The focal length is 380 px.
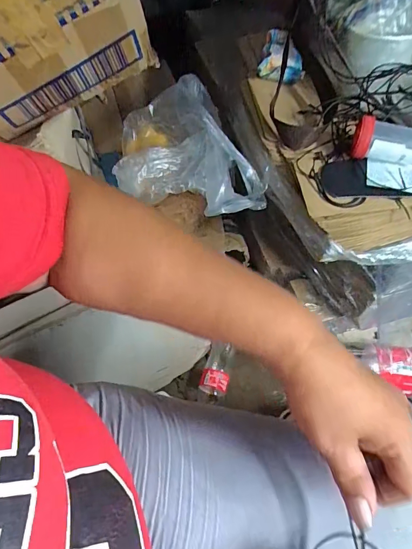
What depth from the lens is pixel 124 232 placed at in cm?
26.0

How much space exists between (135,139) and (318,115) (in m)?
0.25

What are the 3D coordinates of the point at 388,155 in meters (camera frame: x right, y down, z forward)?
(0.198, -0.130, 0.409)

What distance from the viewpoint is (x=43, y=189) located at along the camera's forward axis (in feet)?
0.77

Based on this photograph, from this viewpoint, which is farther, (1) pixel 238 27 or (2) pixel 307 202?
(1) pixel 238 27

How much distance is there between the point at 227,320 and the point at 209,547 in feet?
0.53

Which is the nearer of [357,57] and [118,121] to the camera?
[357,57]

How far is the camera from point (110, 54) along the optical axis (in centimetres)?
38.9

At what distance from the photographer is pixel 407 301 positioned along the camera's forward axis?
0.55 meters

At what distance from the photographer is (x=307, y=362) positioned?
0.24m

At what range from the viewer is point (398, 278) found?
0.48 meters

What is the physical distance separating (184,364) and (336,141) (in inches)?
19.45

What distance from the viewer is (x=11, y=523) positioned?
13.4 cm

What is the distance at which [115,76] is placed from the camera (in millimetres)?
410

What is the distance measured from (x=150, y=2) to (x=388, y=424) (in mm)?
793

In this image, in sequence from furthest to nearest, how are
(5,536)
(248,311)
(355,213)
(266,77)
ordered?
(266,77) > (355,213) > (248,311) > (5,536)

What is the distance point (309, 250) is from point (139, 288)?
248 millimetres

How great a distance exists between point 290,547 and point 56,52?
1.490 ft

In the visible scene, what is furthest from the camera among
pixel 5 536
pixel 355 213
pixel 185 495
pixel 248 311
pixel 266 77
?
pixel 266 77

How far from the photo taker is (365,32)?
404 millimetres

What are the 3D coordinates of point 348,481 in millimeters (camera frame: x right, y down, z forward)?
(89, 129, 235)

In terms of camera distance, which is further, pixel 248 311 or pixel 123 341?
pixel 123 341

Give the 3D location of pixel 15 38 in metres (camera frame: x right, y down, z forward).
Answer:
(-0.164, -0.203, 0.324)
